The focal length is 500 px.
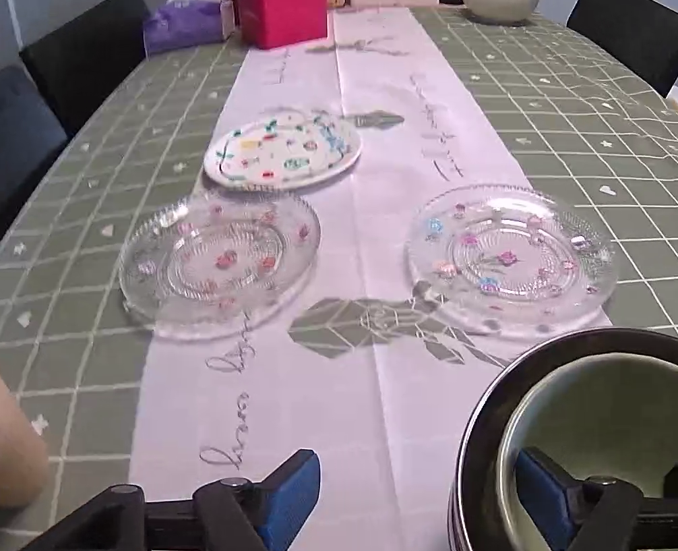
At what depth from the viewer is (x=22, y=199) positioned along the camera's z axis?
511 mm

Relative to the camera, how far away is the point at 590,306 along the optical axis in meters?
0.301

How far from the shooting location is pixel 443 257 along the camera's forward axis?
1.131ft

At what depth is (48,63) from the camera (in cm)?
60.2

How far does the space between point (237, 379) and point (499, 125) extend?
0.388 meters

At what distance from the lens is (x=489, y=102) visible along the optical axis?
1.813ft

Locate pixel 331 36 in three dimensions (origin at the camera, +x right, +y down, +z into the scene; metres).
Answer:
(-0.024, -0.408, 0.791)

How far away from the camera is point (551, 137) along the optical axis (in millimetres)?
487

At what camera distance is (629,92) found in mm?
598

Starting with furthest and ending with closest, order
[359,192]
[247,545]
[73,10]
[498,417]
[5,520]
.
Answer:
[73,10] → [359,192] → [5,520] → [498,417] → [247,545]

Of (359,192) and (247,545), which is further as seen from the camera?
(359,192)

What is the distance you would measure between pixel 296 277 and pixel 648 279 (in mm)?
255

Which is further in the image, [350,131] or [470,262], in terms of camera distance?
[350,131]

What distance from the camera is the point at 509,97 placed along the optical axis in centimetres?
56.7

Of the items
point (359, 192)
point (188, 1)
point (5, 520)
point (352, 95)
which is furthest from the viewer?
point (188, 1)

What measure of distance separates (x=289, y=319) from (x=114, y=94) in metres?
0.572

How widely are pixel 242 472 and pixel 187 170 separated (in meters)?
0.323

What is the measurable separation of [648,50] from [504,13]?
27.9 cm

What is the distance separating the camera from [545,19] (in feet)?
2.977

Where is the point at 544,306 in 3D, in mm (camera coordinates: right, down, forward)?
(131, 18, 304)

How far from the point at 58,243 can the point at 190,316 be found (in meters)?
0.190

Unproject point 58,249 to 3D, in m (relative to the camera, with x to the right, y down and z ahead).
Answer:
(-0.251, -0.030, 0.400)

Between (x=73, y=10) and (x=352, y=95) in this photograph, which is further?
(x=73, y=10)
